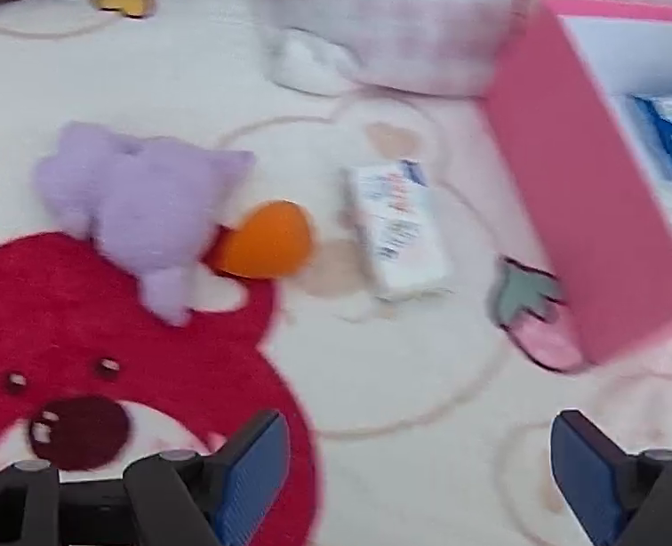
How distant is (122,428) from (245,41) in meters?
0.260

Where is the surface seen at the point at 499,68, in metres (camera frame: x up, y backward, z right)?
(0.138, -0.421, 0.107)

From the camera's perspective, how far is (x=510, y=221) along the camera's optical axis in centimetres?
42.0

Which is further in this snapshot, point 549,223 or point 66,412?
point 549,223

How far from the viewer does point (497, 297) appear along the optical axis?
1.294 feet

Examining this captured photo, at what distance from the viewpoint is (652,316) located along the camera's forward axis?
1.067 feet

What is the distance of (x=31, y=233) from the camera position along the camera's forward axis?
342 millimetres

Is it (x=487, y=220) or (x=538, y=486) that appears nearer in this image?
(x=538, y=486)

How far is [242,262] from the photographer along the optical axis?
35.6 cm

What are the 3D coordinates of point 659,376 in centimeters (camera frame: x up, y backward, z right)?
(-6.8, -39.3, 20.9)

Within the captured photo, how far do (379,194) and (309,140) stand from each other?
59 millimetres

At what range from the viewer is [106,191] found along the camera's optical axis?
13.00 inches

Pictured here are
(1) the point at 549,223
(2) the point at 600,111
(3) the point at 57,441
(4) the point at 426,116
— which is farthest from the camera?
(4) the point at 426,116

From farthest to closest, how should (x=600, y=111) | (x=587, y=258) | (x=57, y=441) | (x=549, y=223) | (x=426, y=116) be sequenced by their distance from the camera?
(x=426, y=116)
(x=549, y=223)
(x=587, y=258)
(x=600, y=111)
(x=57, y=441)

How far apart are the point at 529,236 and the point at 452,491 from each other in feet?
0.575

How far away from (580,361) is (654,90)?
264 millimetres

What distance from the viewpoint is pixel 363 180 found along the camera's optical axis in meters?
0.387

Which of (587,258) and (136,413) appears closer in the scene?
(136,413)

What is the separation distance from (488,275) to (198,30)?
0.249 meters

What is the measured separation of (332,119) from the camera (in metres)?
0.418

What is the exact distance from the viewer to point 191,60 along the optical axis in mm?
409

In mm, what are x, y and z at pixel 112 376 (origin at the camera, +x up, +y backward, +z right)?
(-52, -323, -115)

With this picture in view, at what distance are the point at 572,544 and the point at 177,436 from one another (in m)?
0.222
